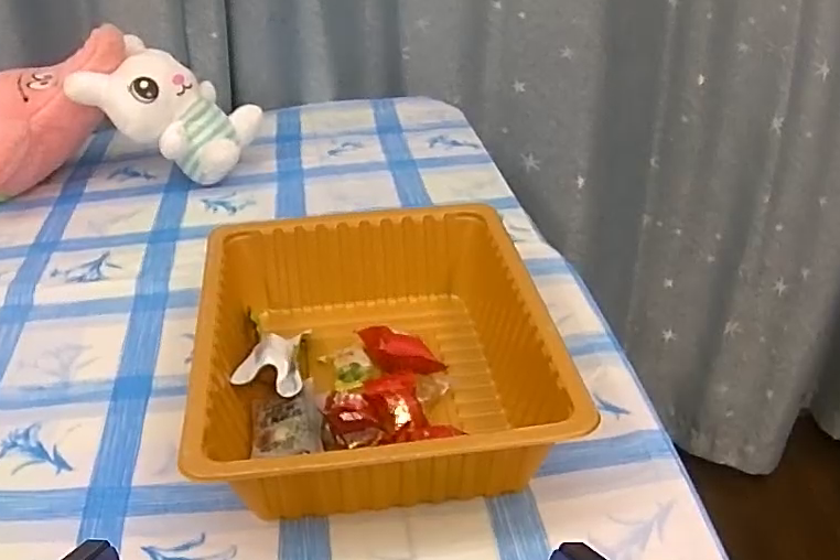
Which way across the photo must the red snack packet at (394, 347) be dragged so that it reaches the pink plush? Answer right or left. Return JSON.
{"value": "left"}

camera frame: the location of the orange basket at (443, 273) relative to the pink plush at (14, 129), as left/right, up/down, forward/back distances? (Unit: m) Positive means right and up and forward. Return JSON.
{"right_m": 0.403, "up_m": -0.167, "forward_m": -0.149}

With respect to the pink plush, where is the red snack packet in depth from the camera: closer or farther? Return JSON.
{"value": "closer"}

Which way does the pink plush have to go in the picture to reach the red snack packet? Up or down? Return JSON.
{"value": "down"}

